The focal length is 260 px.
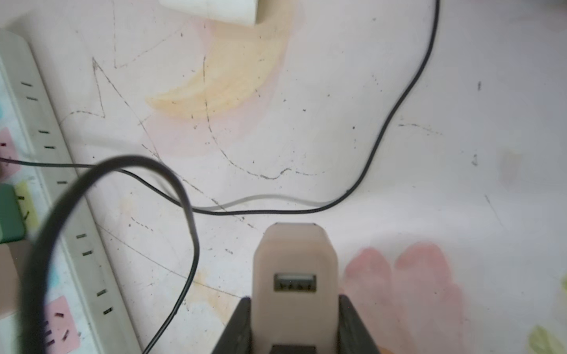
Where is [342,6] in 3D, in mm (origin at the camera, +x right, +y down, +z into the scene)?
(42, -113, 181)

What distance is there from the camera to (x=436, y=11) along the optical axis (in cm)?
16.6

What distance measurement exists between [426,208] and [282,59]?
13.7 centimetres

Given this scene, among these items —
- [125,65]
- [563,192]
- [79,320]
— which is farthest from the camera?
[125,65]

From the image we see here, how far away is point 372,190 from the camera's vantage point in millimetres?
176

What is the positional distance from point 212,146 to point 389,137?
0.126 meters

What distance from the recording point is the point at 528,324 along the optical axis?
0.158m

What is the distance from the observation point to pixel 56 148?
216 mm

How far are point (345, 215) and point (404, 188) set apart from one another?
0.042m

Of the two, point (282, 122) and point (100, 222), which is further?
point (100, 222)

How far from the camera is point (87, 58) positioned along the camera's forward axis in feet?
0.730

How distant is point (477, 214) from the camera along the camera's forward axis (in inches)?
6.49

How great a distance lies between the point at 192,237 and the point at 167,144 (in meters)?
0.069

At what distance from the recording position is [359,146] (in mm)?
177

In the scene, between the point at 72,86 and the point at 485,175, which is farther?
the point at 72,86

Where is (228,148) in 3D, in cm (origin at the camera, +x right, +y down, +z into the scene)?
(-4.0, -2.0, 19.5)

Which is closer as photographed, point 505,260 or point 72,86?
point 505,260

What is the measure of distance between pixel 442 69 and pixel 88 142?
275mm

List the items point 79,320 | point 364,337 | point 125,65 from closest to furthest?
point 364,337, point 79,320, point 125,65

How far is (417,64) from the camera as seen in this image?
0.562 feet

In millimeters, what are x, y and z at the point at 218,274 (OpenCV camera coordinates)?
(-47, 65, 197)

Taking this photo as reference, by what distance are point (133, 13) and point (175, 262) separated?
18.9 cm

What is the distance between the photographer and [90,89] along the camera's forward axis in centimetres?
22.1
